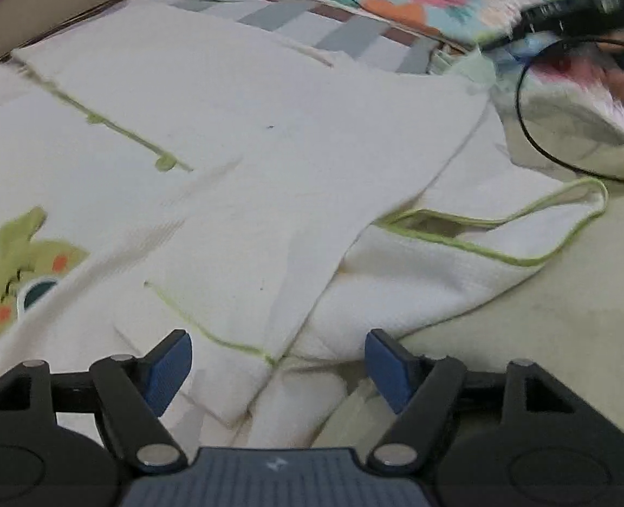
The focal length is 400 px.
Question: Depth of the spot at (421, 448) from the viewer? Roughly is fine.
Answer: It's roughly 64 millimetres from the lens.

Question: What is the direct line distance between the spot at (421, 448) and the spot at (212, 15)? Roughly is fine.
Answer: Roughly 700 millimetres in a straight line.

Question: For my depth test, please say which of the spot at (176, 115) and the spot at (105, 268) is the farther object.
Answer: The spot at (176, 115) is further.

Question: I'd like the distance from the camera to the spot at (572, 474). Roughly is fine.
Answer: 51 millimetres or so.

